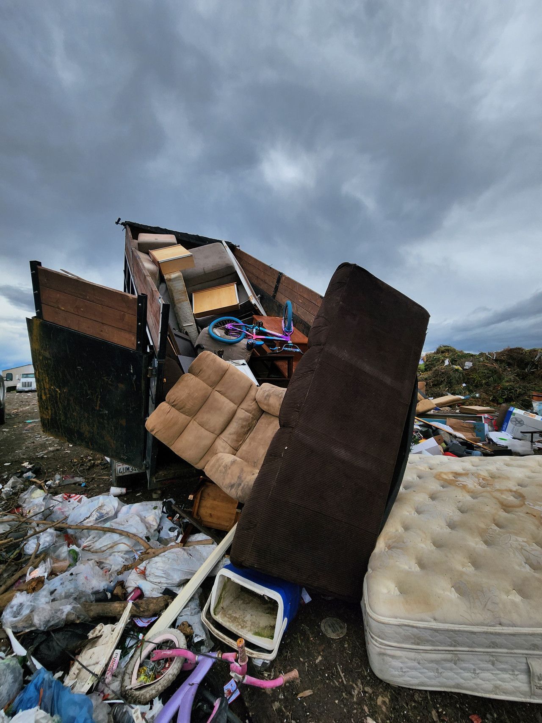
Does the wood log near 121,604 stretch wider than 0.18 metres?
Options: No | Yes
No
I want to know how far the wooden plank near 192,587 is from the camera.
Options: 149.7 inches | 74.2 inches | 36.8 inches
74.2 inches
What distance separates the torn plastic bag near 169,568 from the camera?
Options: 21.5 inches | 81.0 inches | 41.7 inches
81.0 inches
